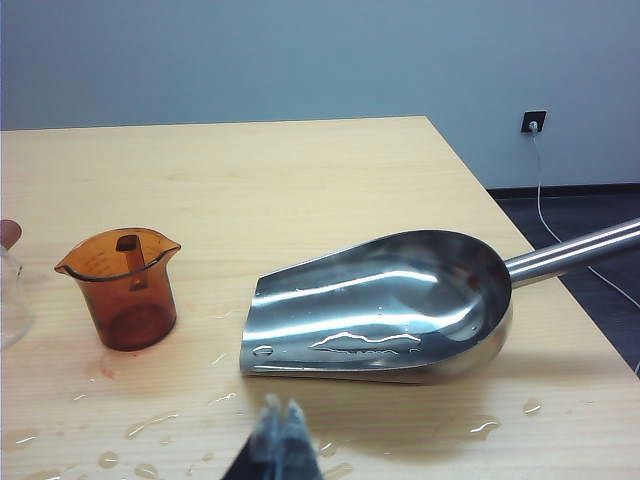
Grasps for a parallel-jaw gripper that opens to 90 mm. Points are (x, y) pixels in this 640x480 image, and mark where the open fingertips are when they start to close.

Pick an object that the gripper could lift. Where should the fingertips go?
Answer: [[50, 312], [198, 268]]

